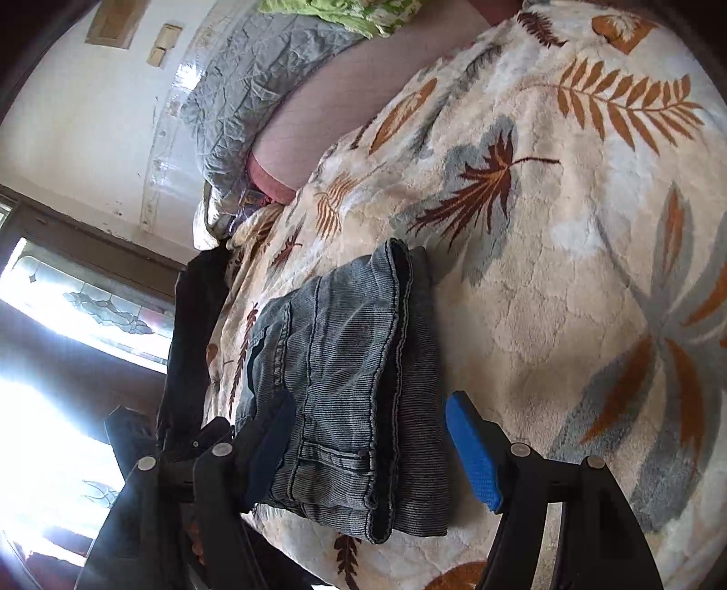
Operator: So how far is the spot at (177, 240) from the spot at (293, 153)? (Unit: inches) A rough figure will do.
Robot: 42 in
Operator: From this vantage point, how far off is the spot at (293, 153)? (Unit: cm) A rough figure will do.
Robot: 56 cm
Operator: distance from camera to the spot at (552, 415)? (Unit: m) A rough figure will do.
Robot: 0.10 m
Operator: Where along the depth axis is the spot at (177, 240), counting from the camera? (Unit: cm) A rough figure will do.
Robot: 120 cm
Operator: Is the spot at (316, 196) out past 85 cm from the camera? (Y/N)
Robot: N
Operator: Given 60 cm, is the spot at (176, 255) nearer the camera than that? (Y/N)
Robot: N
